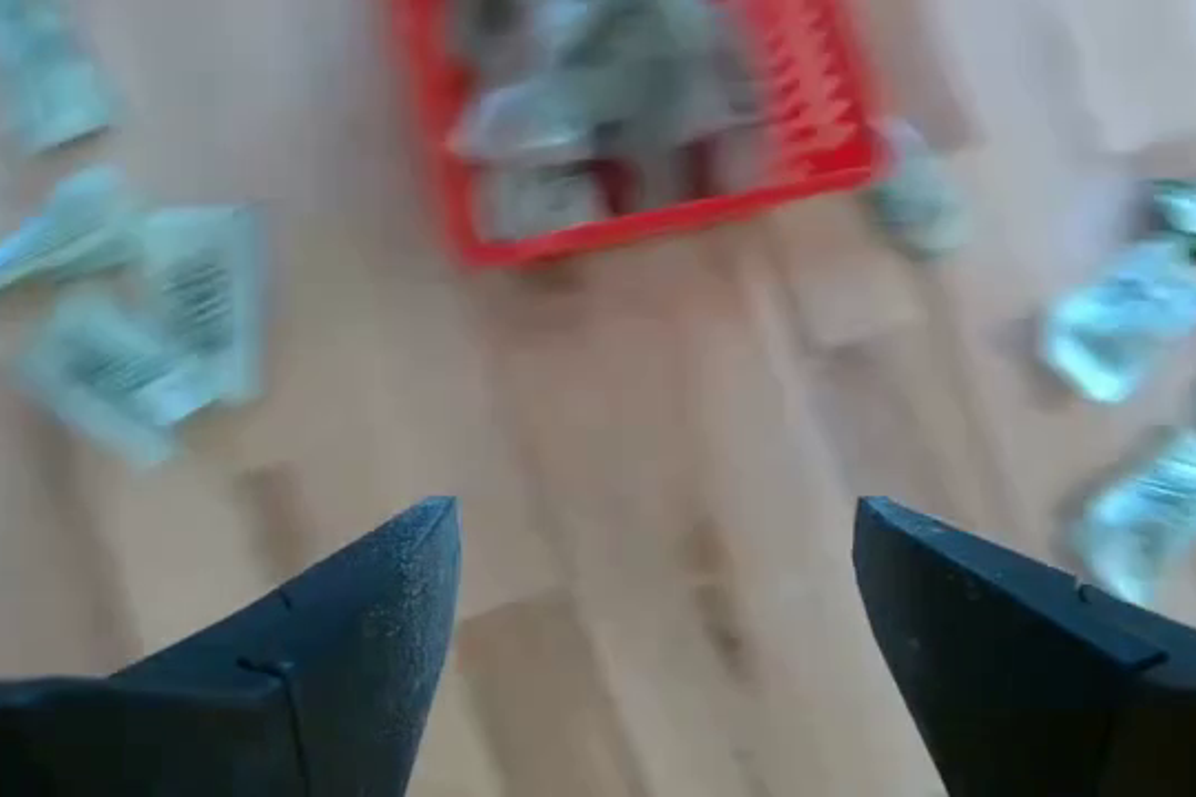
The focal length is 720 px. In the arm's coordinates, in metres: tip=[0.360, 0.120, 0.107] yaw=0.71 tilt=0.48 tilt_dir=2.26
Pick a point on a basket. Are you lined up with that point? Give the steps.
Basket: at (825, 145)
Spot straight below the gripper: (628, 503)
Gap right in the image ≈ 0.054 m
Gap up in the image ≈ 0.101 m
Image right, in the arm's axes = (cos(yaw), sin(yaw)) = (cos(0.71), sin(0.71)) = (0.758, 0.652)
Image up, in the arm's axes = (-sin(yaw), cos(yaw)) = (-0.652, 0.758)
Move = gap right · image right + gap up · image up = 0.054 · (0.758, 0.652) + 0.101 · (-0.652, 0.758) = (-0.025, 0.112) m
Target = tip + move = (0.360, 0.120) + (-0.025, 0.112) = (0.335, 0.232) m
Length of the move = √((-0.025)² + 0.112²) = 0.115 m
Lined up (within 0.02 m)? 0.115 ≥ 0.02, so no
